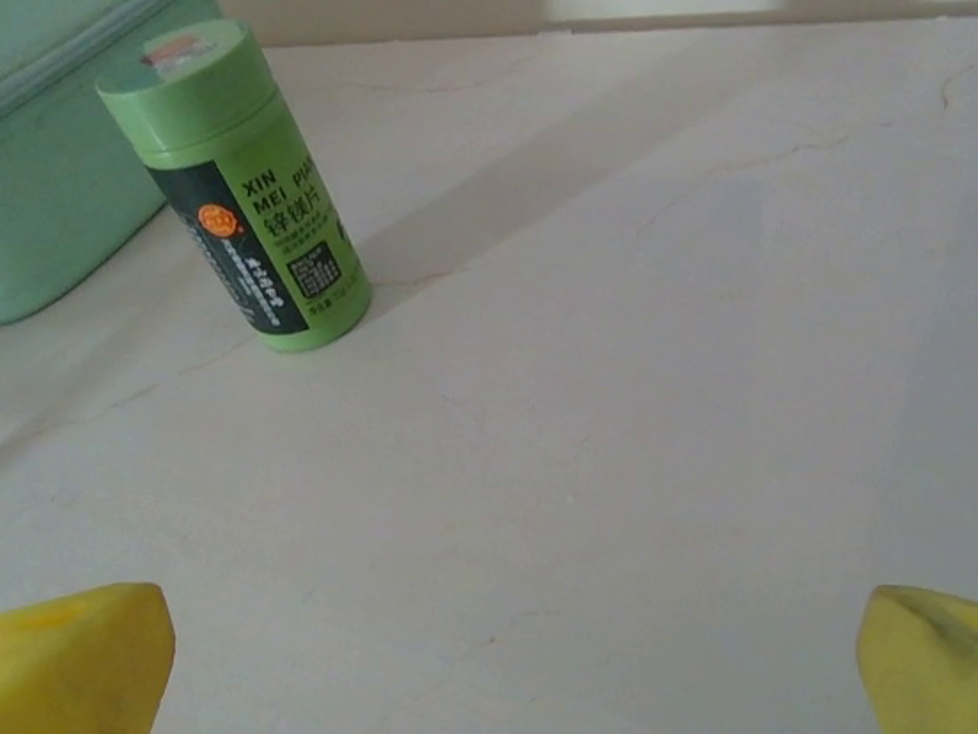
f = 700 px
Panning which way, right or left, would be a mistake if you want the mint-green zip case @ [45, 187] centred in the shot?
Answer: right
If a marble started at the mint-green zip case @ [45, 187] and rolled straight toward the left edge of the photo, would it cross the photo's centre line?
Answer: no
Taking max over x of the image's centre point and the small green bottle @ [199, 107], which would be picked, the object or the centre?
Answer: the centre
